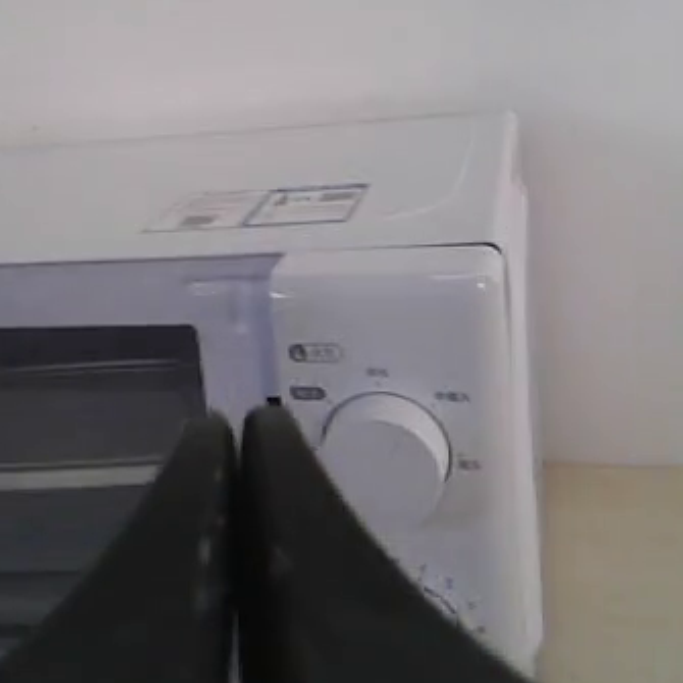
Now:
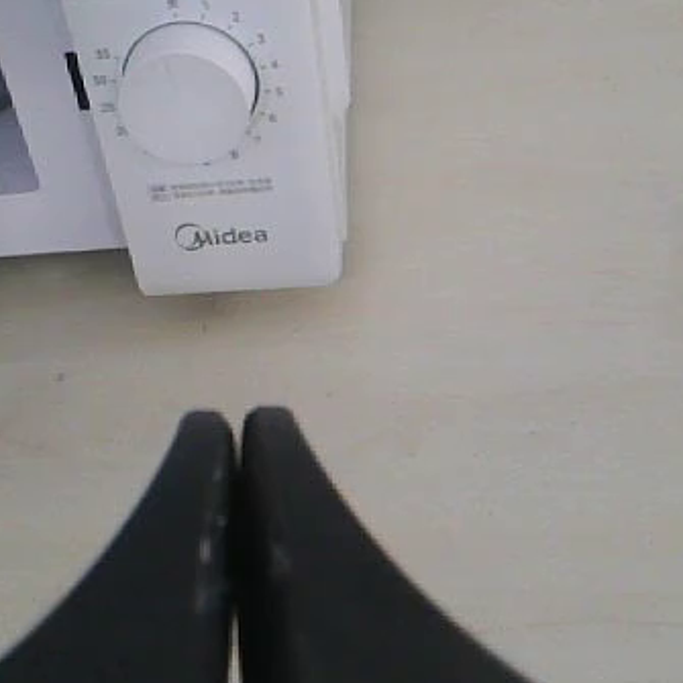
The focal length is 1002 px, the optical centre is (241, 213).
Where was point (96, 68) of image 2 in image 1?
hidden
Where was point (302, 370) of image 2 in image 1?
out of view
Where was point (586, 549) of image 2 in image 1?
out of view
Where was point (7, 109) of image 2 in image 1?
hidden
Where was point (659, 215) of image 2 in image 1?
out of view
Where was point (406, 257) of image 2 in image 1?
out of view
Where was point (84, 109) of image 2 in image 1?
hidden
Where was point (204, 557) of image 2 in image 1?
on the gripper
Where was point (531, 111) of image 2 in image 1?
out of view
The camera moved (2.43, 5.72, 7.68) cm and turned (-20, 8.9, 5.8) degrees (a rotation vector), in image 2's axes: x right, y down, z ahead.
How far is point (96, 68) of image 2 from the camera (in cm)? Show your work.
Match in image 1: hidden, so can't triangulate
Depth by eye ≈ 34.2 cm
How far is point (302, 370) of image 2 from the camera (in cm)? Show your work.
Match in image 1: out of view, so can't triangulate
Depth by eye ≈ 38.5 cm
